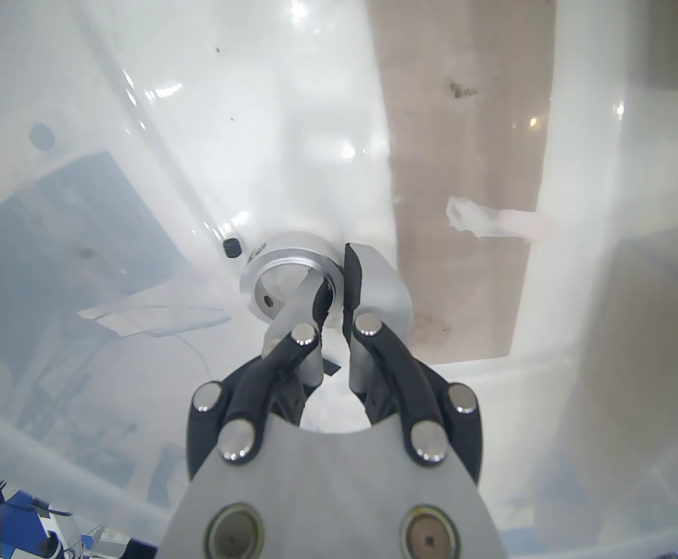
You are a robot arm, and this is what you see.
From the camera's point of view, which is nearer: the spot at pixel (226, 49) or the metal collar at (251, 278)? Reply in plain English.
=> Out of the spot at pixel (226, 49) and the metal collar at (251, 278), closest to the camera is the spot at pixel (226, 49).
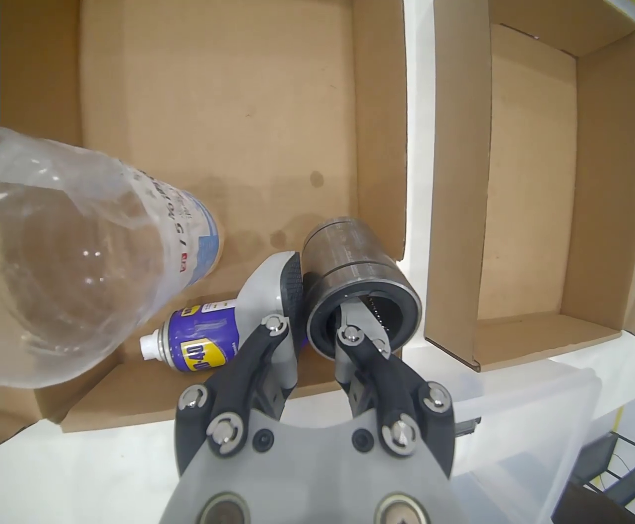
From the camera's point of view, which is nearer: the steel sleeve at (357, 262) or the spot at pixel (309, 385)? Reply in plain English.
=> Out of the steel sleeve at (357, 262) and the spot at pixel (309, 385), closest to the camera is the steel sleeve at (357, 262).
